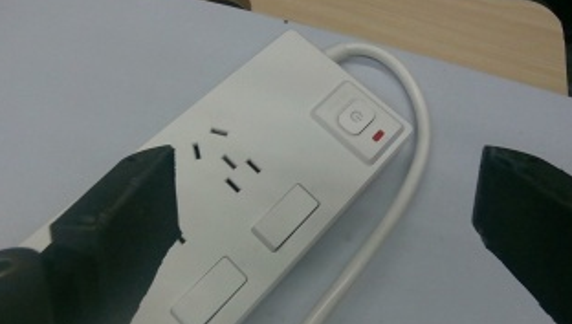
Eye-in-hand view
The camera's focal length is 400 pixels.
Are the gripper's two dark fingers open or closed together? Open, spread apart
Give me the range from the camera to the surface at (x=99, y=61). A rough figure will do. ~22 centimeters
Judging from the image, how far is the surface at (x=180, y=8) from the power strip at (x=268, y=207)? A rough figure will do. ~14 centimeters
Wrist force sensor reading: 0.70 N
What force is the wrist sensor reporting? The wrist force sensor is reporting 0.70 N.
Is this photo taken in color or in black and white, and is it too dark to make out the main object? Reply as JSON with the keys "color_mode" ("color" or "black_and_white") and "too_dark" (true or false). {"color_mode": "color", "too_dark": false}
Need the farther of the surface at (x=571, y=268) and the power strip at (x=268, y=207) from the camera. the power strip at (x=268, y=207)
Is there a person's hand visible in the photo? No, there isn't
Between the surface at (x=180, y=8) and the surface at (x=473, y=315), what's closest to the camera? the surface at (x=473, y=315)
